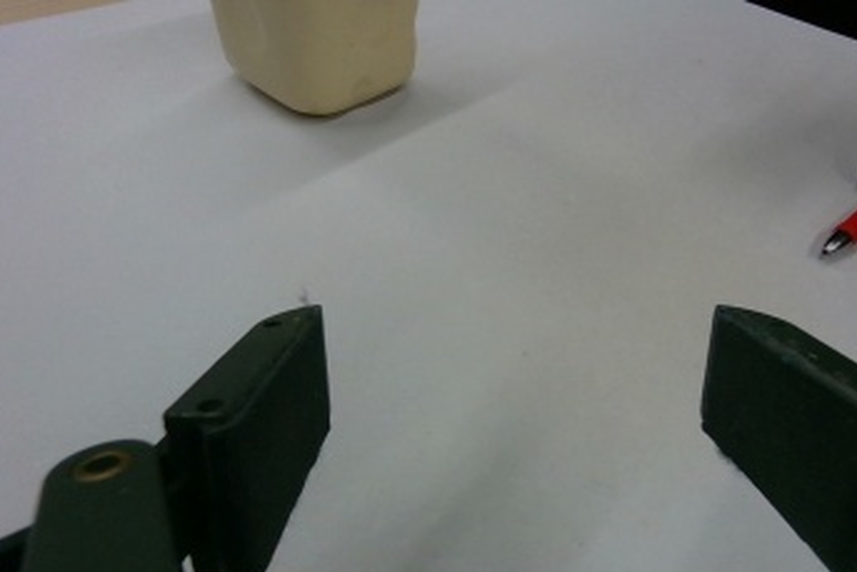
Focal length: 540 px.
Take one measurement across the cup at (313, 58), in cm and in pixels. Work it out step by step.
Actual span ≈ 9.5 cm
Edge pixels: (228, 58), (413, 58)
Apparent span = 413 - 228 = 185 px
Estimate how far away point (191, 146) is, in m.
0.254
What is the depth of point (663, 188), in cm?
27.1
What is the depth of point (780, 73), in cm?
38.0
